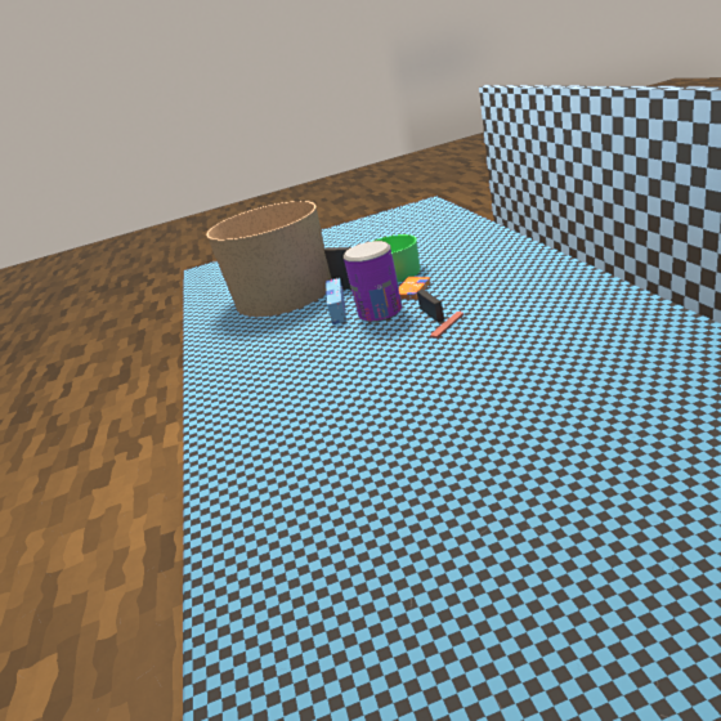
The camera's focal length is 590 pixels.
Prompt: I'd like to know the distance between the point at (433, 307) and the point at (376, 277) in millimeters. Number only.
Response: 97

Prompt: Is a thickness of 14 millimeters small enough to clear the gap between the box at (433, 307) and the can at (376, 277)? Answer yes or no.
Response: yes

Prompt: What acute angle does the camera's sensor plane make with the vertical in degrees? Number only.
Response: 28

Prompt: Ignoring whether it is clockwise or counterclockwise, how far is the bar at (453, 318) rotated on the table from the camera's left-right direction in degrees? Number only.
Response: 52

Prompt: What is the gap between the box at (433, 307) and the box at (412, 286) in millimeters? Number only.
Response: 40

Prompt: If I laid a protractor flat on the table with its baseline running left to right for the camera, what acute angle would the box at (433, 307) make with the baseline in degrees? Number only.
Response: 70

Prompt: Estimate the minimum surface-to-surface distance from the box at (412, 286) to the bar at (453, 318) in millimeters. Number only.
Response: 102

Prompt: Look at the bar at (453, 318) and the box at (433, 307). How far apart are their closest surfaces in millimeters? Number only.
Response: 9

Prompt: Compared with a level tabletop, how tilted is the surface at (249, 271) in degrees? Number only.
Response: 87

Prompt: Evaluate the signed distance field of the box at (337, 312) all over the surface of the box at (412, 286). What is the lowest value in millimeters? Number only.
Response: 85

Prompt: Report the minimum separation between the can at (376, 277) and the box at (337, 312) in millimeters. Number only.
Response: 20

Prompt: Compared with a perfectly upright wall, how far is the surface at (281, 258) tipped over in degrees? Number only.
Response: 2

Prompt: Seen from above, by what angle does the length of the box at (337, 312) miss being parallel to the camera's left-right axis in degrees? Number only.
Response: 87

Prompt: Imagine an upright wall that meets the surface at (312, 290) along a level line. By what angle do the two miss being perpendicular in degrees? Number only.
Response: 87

